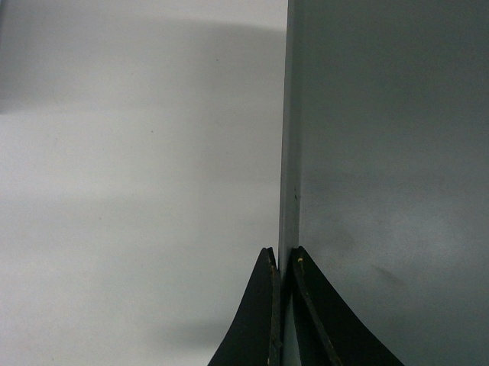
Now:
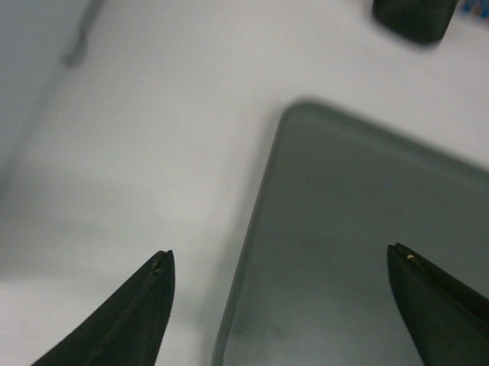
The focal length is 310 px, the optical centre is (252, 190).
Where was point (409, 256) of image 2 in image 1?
on the gripper
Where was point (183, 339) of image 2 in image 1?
[192, 120]
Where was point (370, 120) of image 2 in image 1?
out of view
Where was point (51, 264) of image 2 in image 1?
[67, 80]
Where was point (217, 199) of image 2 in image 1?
[197, 15]
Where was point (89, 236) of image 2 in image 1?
[91, 56]
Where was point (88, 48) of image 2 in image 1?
out of view
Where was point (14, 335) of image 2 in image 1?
[54, 130]
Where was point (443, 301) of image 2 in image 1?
on the gripper
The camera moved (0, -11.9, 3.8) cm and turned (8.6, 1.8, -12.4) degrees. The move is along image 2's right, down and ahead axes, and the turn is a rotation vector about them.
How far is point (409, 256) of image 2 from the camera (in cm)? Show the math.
Same point in image 1: it moves with the camera, so can't triangulate
Depth by eye ≈ 9.2 cm
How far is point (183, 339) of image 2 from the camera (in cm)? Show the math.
Same point in image 1: (192, 120)
Lens distortion: small
Without the rotation = (192, 120) rotated by (-8.6, -1.8, 12.4) degrees = (195, 155)
Disparity in y = 155 − 339 = -184 px
Pixels from centre = 155 − 190 = -35 px
Depth = (focal length × move down − pixels from centre × move ahead) ÷ disparity = (310 × (-11.9) − (-35) × 3.8) ÷ (-184) = (-3689 − (-133)) ÷ (-184) = -3556 ÷ (-184) = 19.3 cm
